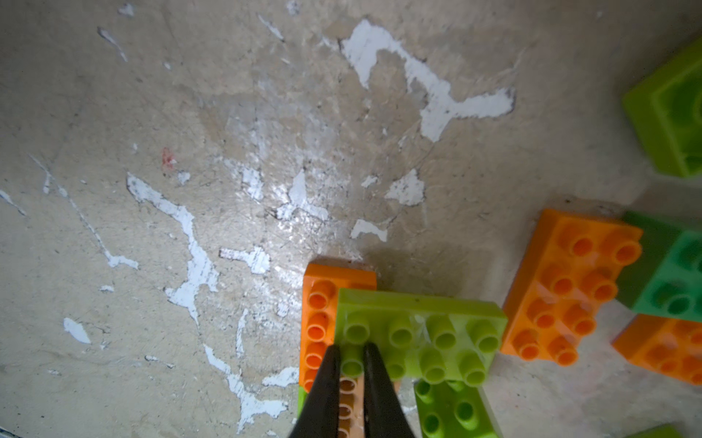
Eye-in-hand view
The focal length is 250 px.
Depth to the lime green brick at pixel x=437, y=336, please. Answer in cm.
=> 8.9cm.
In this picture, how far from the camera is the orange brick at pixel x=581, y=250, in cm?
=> 9.2cm.
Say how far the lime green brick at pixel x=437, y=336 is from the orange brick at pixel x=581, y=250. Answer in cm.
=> 6.2cm.
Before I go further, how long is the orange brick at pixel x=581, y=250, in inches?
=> 2.5in.
